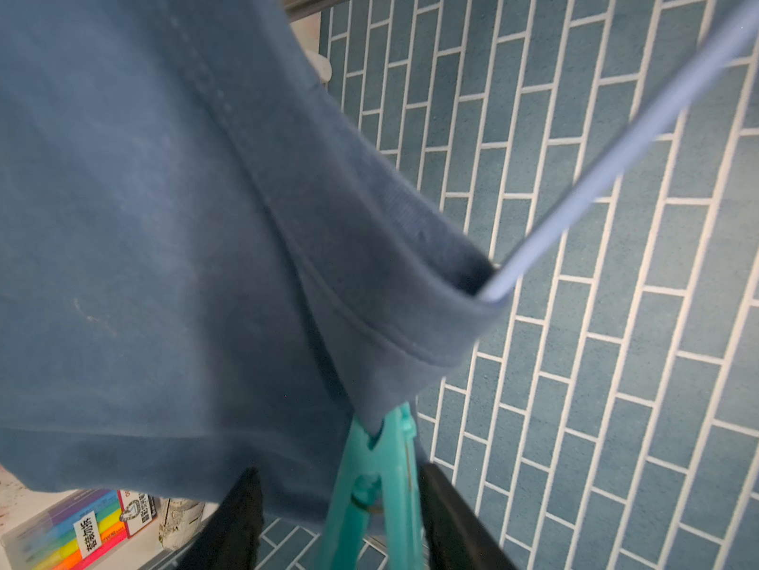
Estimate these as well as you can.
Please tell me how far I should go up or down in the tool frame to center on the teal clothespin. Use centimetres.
up by 1.1 centimeters
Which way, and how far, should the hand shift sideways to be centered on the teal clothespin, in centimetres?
right by 1.1 centimeters
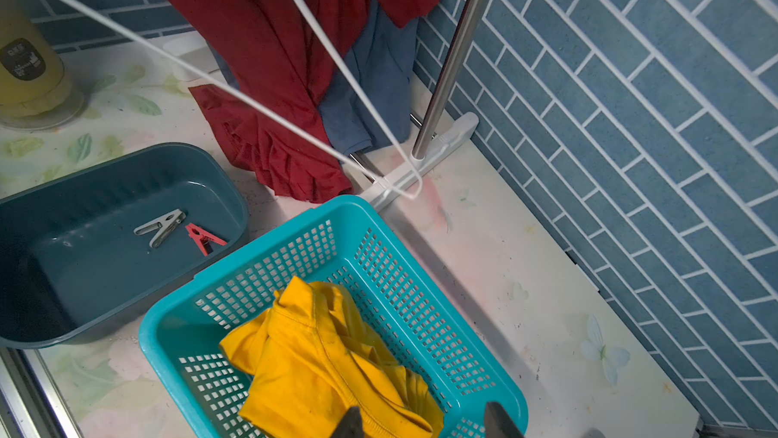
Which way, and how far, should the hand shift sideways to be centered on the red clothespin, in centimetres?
left by 29.9 centimeters
